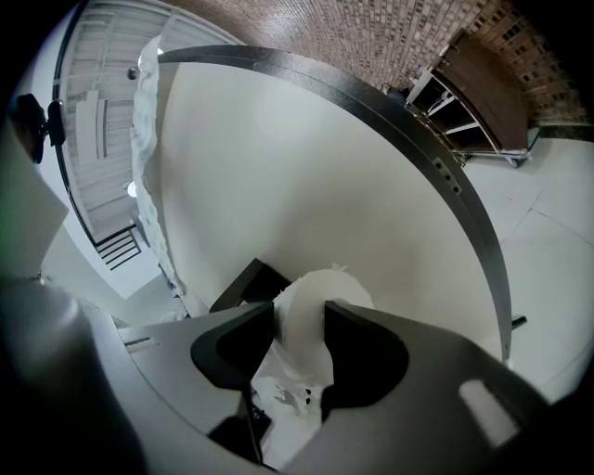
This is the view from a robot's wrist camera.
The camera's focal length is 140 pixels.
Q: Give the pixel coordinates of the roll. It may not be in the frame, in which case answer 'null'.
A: (310, 314)
